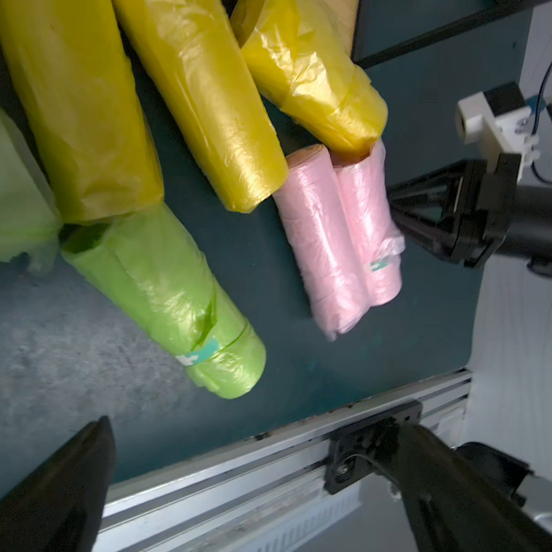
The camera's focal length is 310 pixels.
Suppose the pink roll at pixel (309, 202) got nudged directly toward the light green roll at pixel (140, 259). Would it move to the left or right in the image? Answer in JSON. Answer: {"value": "left"}
If the robot pushed the pink roll at pixel (309, 202) sideways toward the light green roll at pixel (140, 259), would it push to the right or left, as seen by the camera? Answer in JSON. Answer: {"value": "left"}
